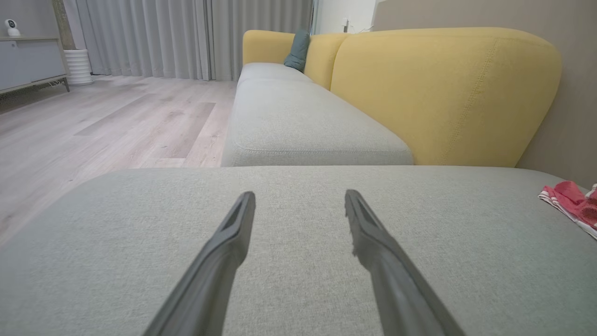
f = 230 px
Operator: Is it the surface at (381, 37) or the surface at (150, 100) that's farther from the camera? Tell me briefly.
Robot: the surface at (150, 100)
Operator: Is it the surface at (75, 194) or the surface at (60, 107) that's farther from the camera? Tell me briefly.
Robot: the surface at (60, 107)
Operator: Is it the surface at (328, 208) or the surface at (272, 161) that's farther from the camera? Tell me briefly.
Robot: the surface at (272, 161)
